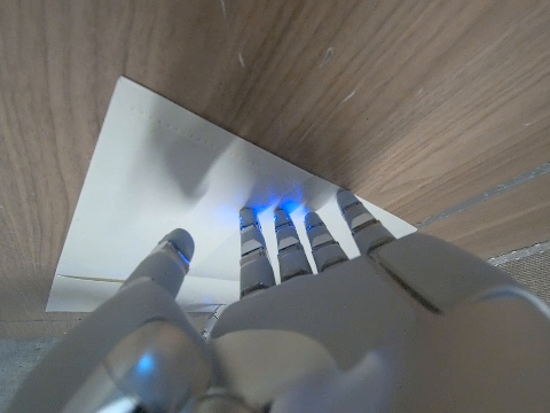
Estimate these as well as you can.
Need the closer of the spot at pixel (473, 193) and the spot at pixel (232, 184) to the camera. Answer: the spot at pixel (232, 184)
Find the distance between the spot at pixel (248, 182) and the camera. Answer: around 6 inches
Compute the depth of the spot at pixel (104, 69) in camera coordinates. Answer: around 4 inches
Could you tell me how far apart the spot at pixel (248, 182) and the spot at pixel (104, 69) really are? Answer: around 3 inches
